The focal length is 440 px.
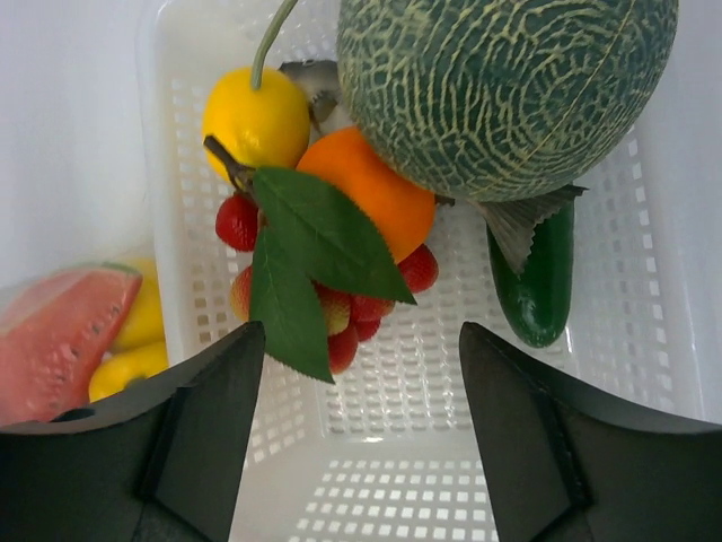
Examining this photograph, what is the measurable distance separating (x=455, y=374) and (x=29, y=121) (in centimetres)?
47.1

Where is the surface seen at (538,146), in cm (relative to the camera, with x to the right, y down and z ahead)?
(5.5, -4.1, 14.1)

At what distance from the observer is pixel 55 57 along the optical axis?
421 millimetres

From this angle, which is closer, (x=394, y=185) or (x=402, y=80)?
(x=402, y=80)

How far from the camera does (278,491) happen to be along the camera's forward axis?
0.283 m

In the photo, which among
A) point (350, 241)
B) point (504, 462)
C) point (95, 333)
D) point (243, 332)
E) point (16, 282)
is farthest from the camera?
point (16, 282)

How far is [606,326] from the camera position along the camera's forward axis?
0.234 metres

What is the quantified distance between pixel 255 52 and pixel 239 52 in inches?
0.43

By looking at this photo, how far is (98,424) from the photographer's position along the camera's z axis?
6.6 cm

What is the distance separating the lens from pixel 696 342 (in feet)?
0.568

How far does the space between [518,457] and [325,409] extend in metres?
0.255

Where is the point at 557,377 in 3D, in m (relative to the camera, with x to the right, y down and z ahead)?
(0.042, 0.022, 0.096)

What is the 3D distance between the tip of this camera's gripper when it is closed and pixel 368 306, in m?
0.101

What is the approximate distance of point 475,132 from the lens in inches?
5.42

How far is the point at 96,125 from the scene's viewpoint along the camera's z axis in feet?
1.335

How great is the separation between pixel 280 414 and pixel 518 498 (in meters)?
0.238

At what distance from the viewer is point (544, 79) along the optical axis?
0.127 m

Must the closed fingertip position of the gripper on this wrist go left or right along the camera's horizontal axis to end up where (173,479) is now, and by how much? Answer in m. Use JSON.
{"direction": "left", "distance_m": 0.034}

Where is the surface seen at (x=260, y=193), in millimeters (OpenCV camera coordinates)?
(-50, -39, 209)

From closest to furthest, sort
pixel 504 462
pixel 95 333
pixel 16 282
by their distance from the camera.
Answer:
1. pixel 504 462
2. pixel 95 333
3. pixel 16 282

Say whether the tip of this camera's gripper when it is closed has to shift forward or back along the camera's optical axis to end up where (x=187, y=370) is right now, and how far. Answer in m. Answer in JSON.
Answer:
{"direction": "back", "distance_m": 0.050}

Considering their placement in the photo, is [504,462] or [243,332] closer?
[504,462]

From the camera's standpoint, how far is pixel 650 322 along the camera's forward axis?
0.190m

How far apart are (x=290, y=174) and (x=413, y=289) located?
11.3 centimetres

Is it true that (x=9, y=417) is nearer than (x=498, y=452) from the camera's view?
No

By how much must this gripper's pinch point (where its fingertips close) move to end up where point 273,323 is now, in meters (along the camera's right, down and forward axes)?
(-0.043, 0.004, 0.068)

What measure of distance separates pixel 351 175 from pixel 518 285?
114mm
